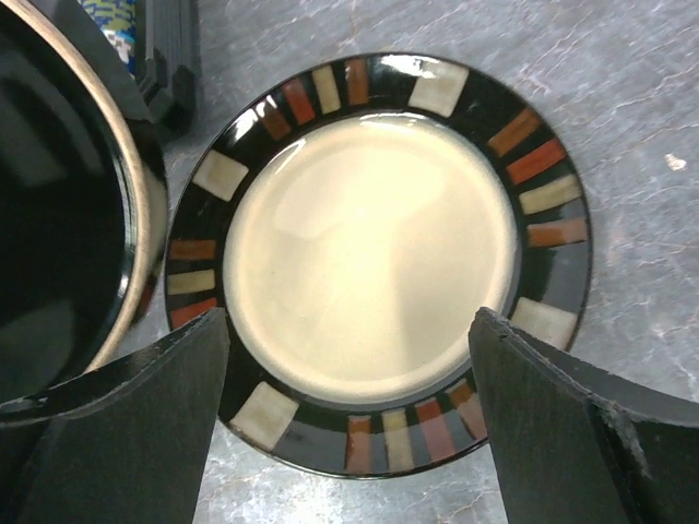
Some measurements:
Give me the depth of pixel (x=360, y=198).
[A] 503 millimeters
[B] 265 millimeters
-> [B]
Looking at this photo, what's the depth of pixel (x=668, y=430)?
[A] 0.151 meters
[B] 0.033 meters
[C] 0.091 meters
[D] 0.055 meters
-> [D]
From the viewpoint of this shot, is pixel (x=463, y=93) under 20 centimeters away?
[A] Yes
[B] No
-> [B]
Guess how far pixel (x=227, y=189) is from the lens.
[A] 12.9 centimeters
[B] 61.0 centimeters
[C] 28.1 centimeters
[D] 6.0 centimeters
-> [C]
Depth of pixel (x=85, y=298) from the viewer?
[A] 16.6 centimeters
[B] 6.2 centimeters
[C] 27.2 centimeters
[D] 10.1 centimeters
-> [A]
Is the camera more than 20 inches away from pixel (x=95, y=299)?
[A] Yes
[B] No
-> [B]
